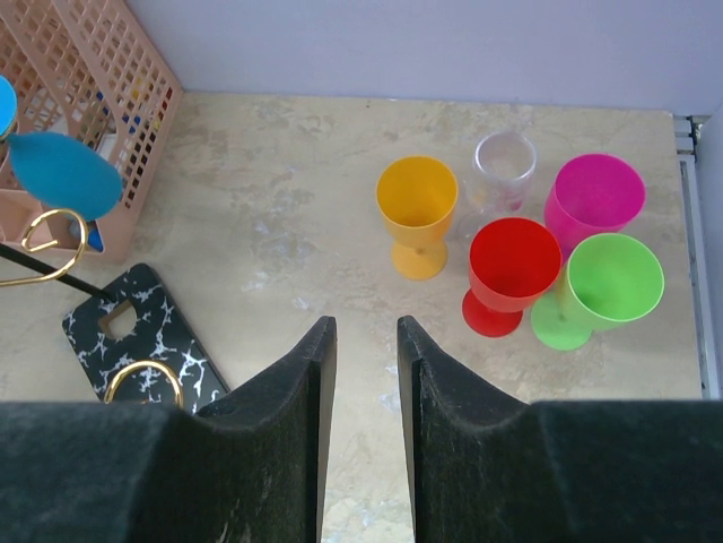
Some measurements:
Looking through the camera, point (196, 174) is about 69 cm away.
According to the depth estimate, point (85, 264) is 65 cm from the camera.
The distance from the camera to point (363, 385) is 55 cm.
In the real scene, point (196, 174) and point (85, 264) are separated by 21 cm, point to point.
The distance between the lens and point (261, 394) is 8 cm.
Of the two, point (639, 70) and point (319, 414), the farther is point (639, 70).
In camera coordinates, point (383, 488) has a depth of 51 cm.
